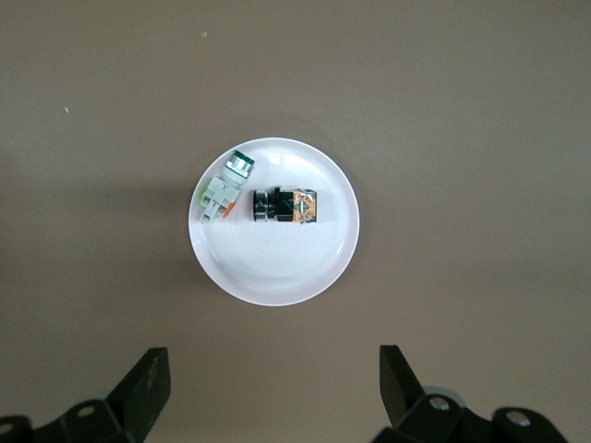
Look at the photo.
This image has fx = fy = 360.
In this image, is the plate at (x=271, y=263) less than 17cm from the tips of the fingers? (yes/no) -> No.
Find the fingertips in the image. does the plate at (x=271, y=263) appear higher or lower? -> Higher.
